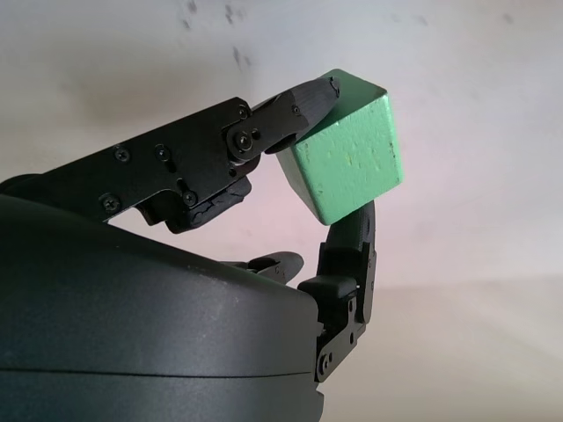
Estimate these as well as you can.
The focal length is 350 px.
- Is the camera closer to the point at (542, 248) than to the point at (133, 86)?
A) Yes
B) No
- B)
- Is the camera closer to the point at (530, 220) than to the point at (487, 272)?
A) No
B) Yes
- B)
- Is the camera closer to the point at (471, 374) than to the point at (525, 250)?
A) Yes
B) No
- B)
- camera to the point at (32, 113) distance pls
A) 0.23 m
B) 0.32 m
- A)
